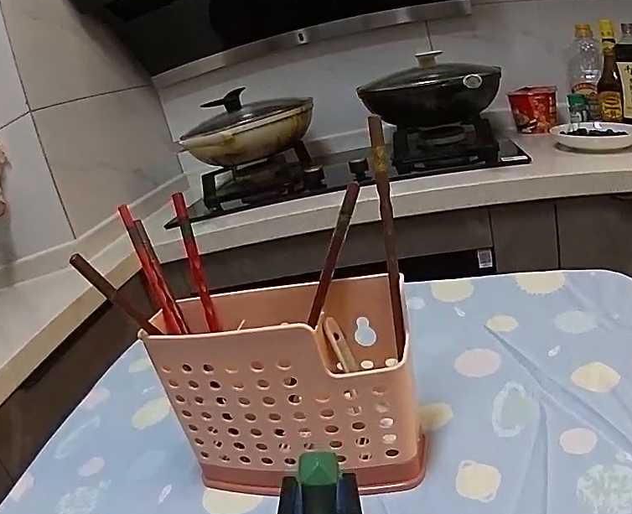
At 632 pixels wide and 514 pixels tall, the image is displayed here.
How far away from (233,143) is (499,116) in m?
0.695

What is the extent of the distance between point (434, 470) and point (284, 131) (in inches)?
35.94

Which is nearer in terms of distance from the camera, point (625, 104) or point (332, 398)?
point (332, 398)

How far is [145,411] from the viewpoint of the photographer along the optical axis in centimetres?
52.9

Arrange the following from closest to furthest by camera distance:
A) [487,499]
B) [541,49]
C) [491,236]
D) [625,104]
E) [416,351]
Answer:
[487,499], [416,351], [491,236], [625,104], [541,49]

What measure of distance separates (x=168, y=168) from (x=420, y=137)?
751 millimetres

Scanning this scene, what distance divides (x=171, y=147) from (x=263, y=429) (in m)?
1.318

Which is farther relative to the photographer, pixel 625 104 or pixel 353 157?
pixel 353 157

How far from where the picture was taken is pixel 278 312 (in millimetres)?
385

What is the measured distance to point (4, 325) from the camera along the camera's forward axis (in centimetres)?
81.6

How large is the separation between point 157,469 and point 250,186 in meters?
0.831

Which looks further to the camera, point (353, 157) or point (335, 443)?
point (353, 157)

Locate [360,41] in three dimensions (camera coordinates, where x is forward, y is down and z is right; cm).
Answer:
(133.7, -59.6, 11.6)

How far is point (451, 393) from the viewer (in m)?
0.440

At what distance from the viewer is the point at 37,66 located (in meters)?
0.971

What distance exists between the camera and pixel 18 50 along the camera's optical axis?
91.2 cm

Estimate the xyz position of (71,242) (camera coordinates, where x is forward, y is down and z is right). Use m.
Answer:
(1.039, -0.050, -0.523)

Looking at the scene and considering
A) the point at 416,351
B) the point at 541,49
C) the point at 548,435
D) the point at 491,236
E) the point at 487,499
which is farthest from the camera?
the point at 541,49

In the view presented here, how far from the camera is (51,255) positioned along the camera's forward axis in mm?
1053

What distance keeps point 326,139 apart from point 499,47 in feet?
1.801

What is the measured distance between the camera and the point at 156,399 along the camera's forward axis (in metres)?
0.549

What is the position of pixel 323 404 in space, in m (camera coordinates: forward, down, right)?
(0.333, 0.097, 0.005)

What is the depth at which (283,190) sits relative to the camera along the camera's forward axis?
110.1 centimetres
